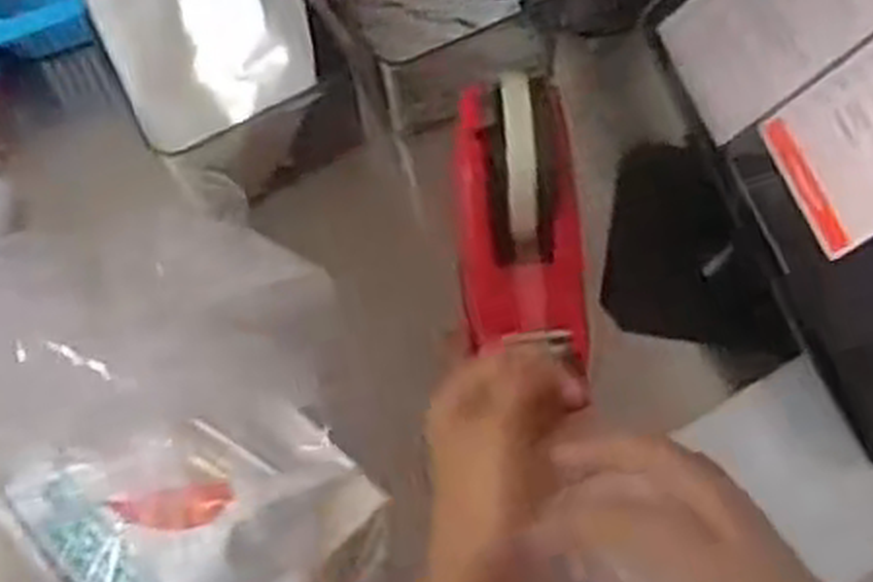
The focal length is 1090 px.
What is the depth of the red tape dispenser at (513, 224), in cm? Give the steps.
Edge pixels: (507, 72), (528, 342)
True size ≈ 13.2 cm
Size in pixels = sqrt((528 - 507)^2 + (342 - 72)^2) = 271 px
Depth = focal length * true size / size in pixels = 1090 * 13.2 / 271 = 53.1 cm
